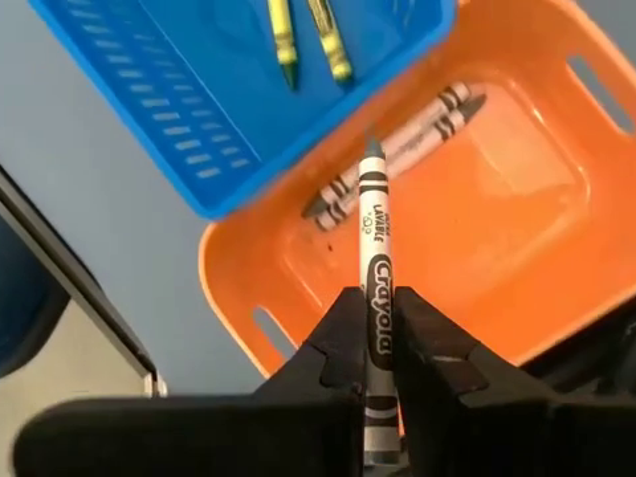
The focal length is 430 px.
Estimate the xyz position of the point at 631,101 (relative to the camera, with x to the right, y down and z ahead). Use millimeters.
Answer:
(92, -40, 121)

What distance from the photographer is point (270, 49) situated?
195 mm

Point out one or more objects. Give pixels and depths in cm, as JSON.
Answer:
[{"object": "white crayon", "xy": [374, 245], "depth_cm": 10.9}]

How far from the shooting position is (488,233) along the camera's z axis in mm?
187

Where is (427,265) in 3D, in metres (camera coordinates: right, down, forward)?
(0.050, 0.012, 0.196)

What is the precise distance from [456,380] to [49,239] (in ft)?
0.831

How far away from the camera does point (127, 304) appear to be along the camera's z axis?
0.810 ft

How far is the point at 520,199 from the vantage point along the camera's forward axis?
0.592 feet

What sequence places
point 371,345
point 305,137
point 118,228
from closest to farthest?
point 371,345, point 305,137, point 118,228

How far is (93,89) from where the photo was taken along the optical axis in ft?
0.731

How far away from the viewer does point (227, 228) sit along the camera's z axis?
0.168m

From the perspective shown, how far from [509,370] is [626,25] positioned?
0.169m

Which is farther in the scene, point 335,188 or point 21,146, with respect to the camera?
point 21,146

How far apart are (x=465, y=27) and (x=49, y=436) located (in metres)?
0.157

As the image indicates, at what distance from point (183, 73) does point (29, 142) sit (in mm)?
103

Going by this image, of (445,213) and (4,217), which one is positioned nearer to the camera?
(445,213)

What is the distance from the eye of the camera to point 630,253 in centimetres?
13.3

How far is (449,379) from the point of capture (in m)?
0.065
